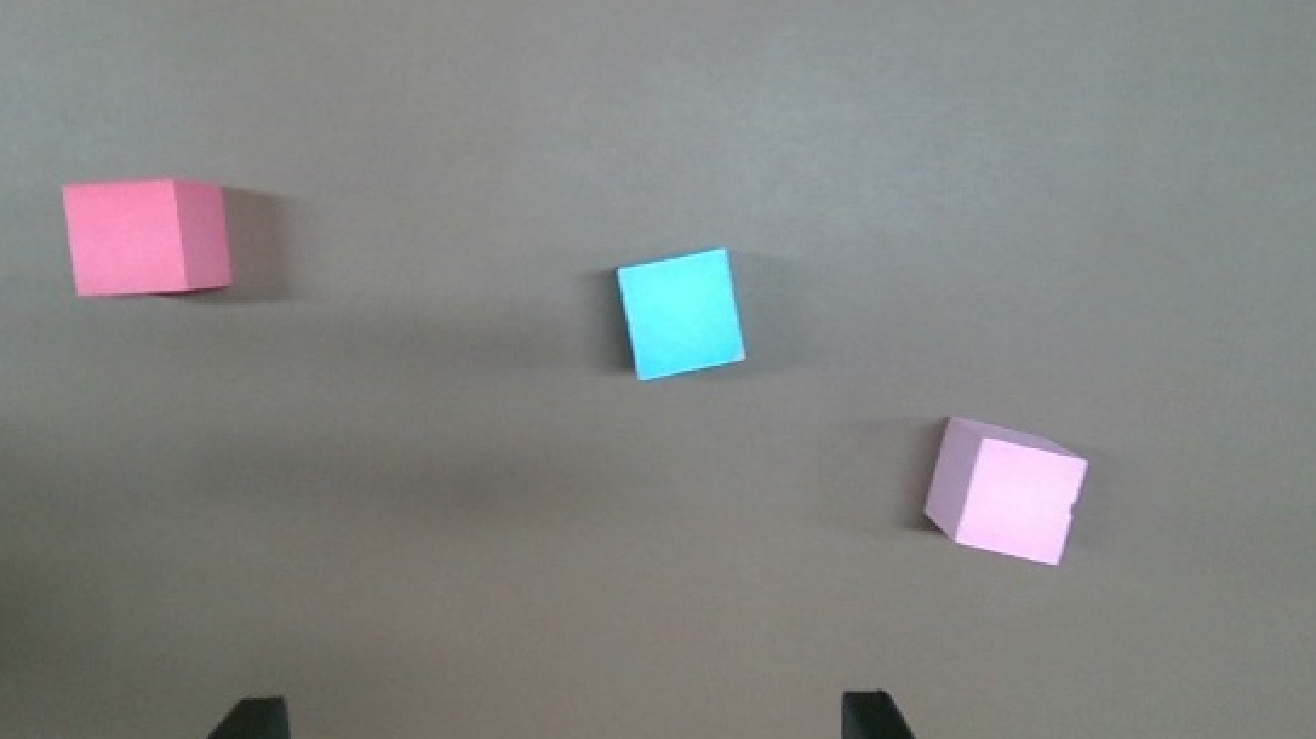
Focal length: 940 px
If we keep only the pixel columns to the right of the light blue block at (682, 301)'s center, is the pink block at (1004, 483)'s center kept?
yes
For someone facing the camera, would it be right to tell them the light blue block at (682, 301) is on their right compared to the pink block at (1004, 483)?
yes
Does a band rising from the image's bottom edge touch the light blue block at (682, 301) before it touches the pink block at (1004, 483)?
no
